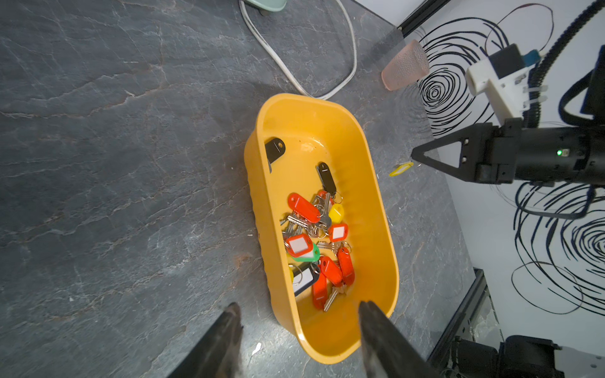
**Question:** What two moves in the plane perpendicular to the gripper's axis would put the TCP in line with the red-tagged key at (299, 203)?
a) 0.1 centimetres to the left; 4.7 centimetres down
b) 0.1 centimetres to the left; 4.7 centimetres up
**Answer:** a

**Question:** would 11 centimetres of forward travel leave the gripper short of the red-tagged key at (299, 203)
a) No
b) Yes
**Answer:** b

